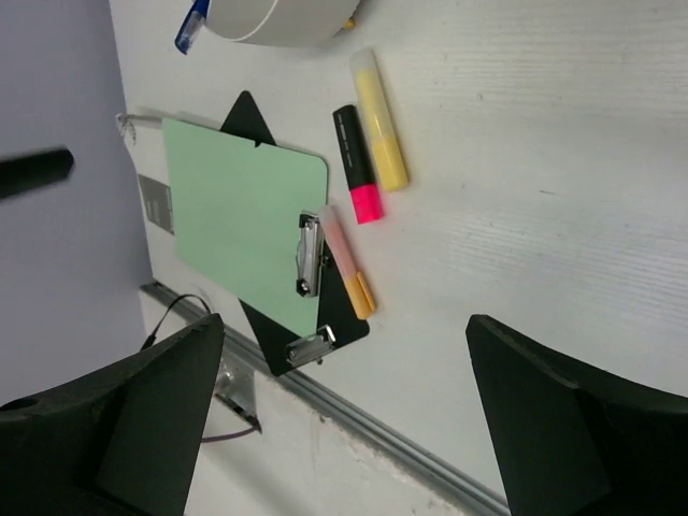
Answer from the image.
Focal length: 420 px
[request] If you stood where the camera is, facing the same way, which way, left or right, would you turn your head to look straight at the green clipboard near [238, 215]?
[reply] left
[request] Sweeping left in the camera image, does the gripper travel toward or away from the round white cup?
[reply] toward
